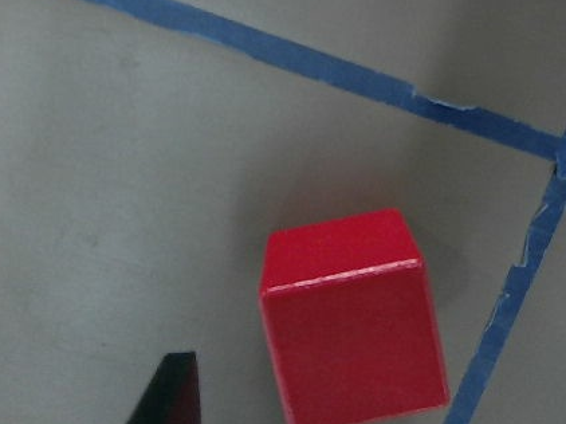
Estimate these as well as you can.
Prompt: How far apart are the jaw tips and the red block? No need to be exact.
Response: 25 mm.

